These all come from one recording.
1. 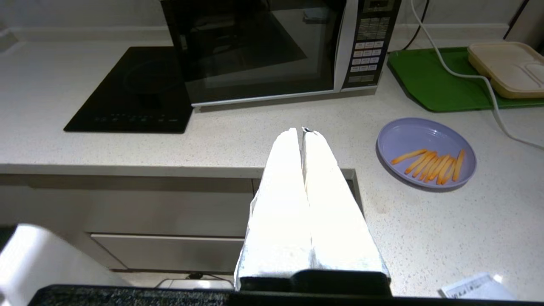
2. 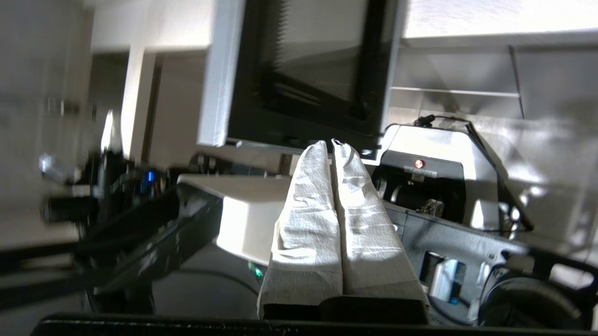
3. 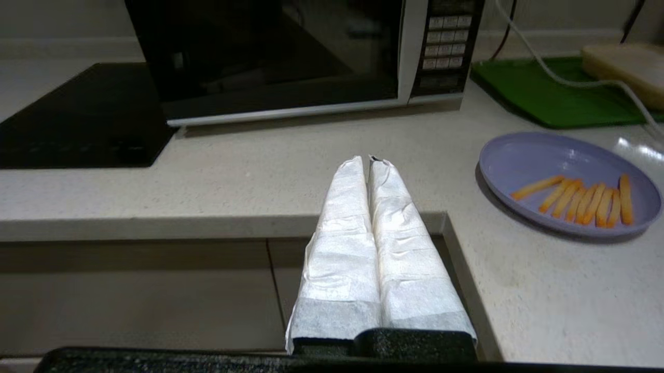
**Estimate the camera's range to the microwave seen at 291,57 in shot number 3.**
About 477 millimeters

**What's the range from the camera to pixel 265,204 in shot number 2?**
About 338 millimeters

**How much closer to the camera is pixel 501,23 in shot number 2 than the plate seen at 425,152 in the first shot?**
242 millimeters

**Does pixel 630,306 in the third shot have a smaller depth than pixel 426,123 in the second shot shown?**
Yes

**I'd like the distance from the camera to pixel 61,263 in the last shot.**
About 477 millimeters

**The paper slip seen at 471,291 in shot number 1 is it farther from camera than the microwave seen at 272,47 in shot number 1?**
No

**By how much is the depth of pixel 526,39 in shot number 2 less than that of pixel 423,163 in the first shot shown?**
231 millimeters

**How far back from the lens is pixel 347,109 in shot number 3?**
About 547 millimeters

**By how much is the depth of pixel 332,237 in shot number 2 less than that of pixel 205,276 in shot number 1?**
1084 millimeters

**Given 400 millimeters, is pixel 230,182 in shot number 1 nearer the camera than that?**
No

